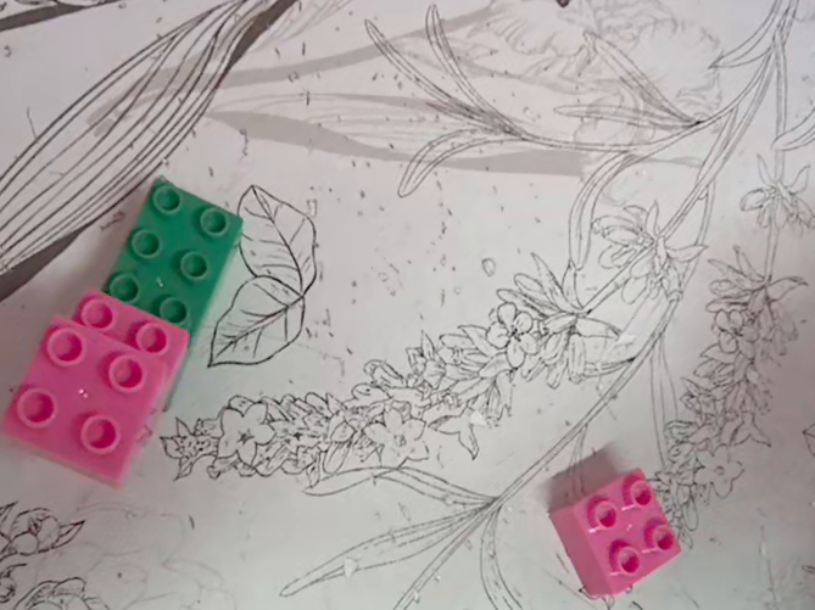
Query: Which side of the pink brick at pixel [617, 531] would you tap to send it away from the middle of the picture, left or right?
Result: left
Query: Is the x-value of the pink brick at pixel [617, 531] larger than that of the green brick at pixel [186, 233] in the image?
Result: yes
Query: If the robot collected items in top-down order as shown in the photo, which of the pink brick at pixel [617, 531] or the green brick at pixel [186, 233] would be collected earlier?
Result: the green brick
